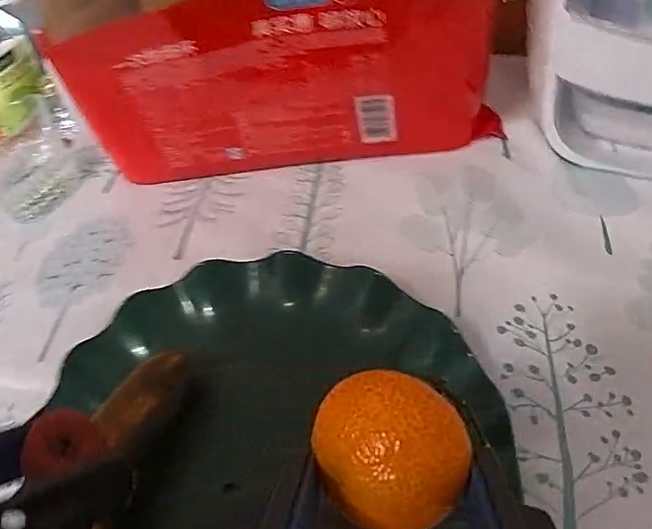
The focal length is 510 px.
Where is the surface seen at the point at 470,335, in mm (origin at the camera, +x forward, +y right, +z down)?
(246, 72, 35)

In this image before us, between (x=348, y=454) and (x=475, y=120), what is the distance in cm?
30.7

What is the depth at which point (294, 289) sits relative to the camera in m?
0.259

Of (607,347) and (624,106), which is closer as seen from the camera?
(607,347)

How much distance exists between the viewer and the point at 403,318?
23.4 centimetres

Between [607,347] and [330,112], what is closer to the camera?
[607,347]

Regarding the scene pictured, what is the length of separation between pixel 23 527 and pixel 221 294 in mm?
179

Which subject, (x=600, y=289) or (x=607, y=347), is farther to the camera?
(x=600, y=289)

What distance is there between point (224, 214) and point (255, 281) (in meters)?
0.092

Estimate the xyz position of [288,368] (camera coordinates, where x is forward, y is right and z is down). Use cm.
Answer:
(24.2, -1.9, 5.0)

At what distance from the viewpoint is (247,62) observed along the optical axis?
283mm

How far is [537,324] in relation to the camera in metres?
0.242

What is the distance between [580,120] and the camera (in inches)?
11.52

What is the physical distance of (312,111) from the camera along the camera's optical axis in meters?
0.315

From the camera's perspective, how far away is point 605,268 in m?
0.256

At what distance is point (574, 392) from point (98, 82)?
0.326 metres

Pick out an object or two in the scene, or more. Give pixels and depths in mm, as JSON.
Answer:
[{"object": "orange", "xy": [391, 451], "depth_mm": 101}, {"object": "apple", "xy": [61, 438], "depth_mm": 137}]

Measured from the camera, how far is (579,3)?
22.6 cm
